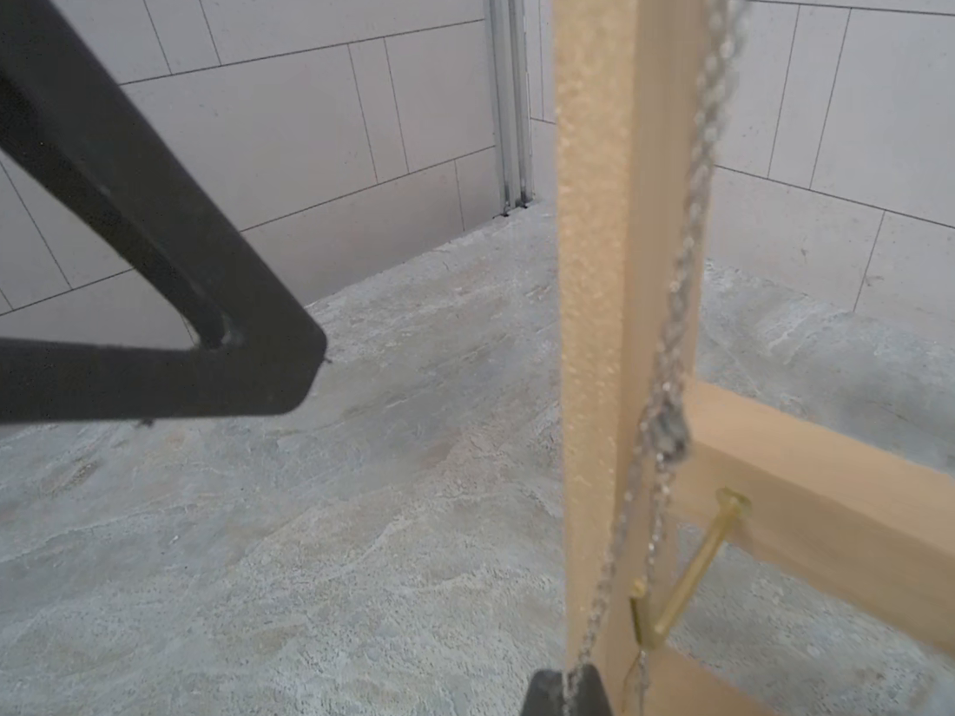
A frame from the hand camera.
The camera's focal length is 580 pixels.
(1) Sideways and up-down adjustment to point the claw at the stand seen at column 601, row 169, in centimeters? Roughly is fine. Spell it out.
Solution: right: zero centimetres, up: seven centimetres
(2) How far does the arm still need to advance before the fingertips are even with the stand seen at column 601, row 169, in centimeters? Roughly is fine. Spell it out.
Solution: two centimetres
